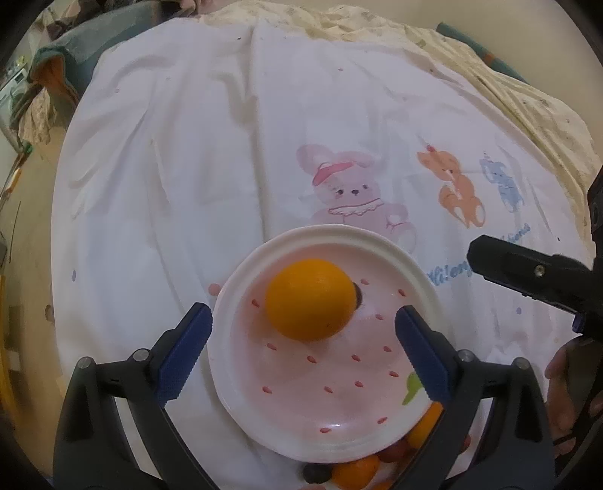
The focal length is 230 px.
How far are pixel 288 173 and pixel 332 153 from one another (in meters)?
0.06

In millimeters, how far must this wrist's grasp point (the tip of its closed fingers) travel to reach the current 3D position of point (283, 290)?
21

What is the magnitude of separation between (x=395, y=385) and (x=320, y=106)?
0.35m

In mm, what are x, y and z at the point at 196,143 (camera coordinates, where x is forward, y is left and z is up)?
(224, 120, 111)

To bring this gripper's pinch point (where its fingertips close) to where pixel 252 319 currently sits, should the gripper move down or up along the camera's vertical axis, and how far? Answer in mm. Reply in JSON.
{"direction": "down", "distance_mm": 25}

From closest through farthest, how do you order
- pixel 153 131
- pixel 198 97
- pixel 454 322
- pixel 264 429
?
pixel 264 429 < pixel 454 322 < pixel 153 131 < pixel 198 97

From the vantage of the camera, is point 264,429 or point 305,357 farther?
point 305,357

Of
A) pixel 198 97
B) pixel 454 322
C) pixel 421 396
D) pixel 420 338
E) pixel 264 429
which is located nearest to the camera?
pixel 420 338

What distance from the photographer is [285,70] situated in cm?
31.4

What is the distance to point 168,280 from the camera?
0.16 metres

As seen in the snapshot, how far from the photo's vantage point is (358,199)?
9.20 inches

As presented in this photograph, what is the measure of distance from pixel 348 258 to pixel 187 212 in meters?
0.15

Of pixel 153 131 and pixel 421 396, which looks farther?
pixel 153 131

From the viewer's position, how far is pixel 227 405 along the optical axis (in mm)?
123

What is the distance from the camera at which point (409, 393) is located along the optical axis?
154 millimetres

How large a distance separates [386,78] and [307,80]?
0.611 feet

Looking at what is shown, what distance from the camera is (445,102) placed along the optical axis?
0.38 m

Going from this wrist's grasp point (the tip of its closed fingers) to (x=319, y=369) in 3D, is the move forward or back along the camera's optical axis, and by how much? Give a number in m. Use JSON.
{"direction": "forward", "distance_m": 0.038}

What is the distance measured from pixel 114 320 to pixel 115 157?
17.5 cm

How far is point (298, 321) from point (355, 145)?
0.22 meters

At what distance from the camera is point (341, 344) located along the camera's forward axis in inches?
7.11

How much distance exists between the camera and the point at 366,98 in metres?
0.32

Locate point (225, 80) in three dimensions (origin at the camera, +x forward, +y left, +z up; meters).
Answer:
(0.275, 0.118, 0.245)

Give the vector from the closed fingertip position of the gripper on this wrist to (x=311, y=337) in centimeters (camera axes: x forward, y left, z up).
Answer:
(2.3, -0.7, -3.2)

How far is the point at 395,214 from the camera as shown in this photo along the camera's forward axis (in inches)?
9.20

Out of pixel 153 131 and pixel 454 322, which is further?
pixel 153 131

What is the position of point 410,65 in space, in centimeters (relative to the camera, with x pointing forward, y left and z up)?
(45.5, -29.9, 49.1)
